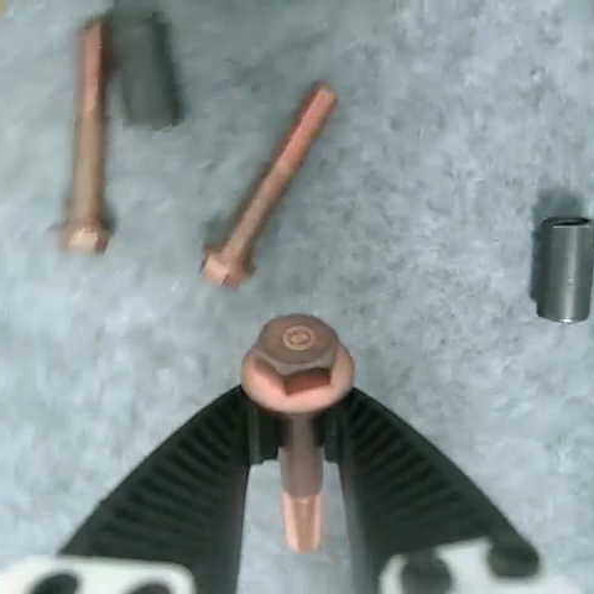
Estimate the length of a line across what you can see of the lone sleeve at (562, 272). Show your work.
Physical size ≈ 3.6 cm
Edge pixels: (558, 322), (567, 217)
Apparent size = √((567 - 558)² + (322 - 217)²) = 105 px
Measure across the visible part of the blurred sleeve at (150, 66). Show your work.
Physical size ≈ 1.8 cm
Edge pixels: (114, 73), (173, 63)
Apparent size = √((173 - 114)² + (73 - 63)²) = 60 px
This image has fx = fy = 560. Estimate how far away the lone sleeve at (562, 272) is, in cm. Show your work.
Distance = focal length · physical size / apparent size = 560 · 3.6 / 105 = 19.2 cm
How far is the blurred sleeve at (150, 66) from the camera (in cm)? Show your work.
Distance = focal length · physical size / apparent size = 560 · 1.8 / 60 = 16.8 cm
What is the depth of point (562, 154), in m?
0.19
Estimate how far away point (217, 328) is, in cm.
21.3
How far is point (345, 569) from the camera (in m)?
0.24
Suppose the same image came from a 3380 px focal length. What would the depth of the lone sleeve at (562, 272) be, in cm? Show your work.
Distance = focal length · physical size / apparent size = 3380 · 3.6 / 105 = 115.9 cm
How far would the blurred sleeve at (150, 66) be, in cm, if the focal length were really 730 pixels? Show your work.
Distance = focal length · physical size / apparent size = 730 · 1.8 / 60 = 21.9 cm
